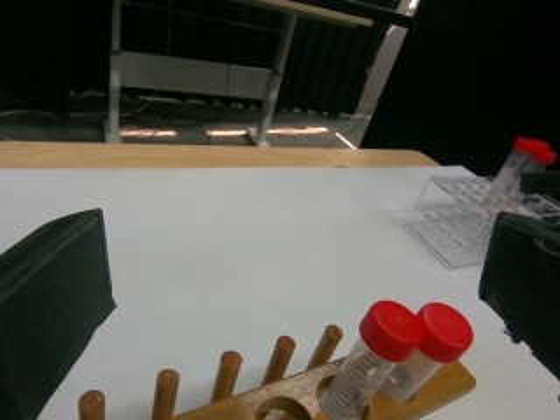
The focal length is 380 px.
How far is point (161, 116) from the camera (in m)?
2.067
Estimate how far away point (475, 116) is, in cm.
122.4
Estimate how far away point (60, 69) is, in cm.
145.1
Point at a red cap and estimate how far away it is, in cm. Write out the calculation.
Position in the image: (391, 329)
Edges: (374, 353), (407, 309)
Size in pixels = √((407 - 374)² + (353 - 309)²) = 55 px
True size ≈ 2.1 cm
Distance from the camera = focal length · true size / size in pixels = 380 · 2.1 / 55 = 14.5 cm
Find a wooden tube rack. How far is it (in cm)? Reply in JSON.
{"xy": [286, 398], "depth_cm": 15.5}
